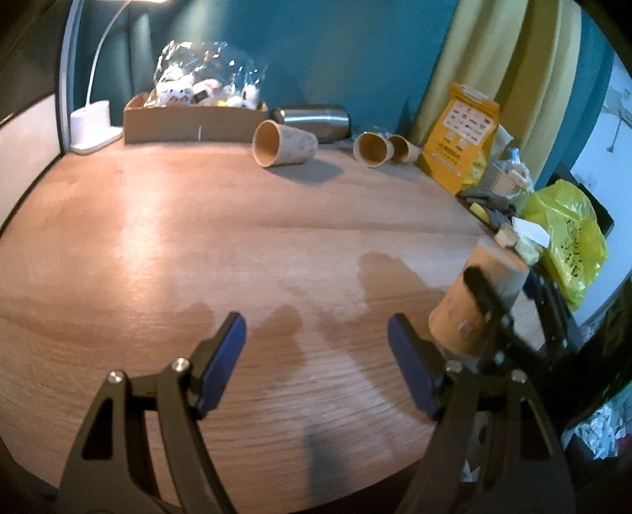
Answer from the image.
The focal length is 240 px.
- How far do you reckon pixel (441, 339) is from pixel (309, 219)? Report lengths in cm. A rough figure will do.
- approx. 19 cm
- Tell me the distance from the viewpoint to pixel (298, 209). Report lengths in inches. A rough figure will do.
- approx. 11 in
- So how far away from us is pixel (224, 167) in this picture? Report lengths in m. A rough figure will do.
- approx. 0.30 m
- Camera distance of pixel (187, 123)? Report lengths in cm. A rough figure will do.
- approx. 31 cm
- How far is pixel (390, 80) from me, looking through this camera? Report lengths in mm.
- approx. 460 mm
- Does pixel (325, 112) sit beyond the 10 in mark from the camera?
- yes
